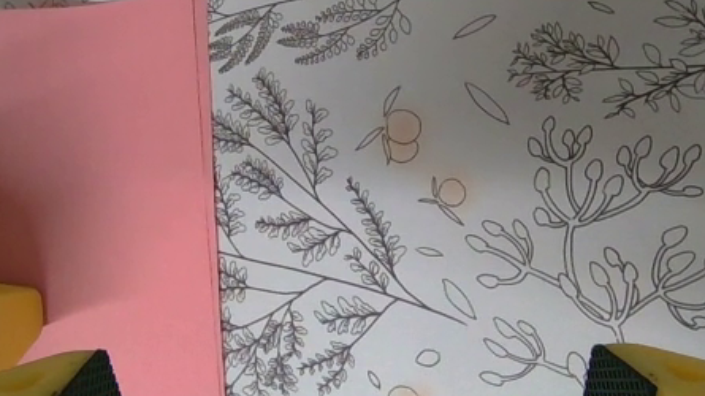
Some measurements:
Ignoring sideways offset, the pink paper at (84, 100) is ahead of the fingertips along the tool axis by 11.9 centimeters.
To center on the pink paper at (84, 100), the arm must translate left.
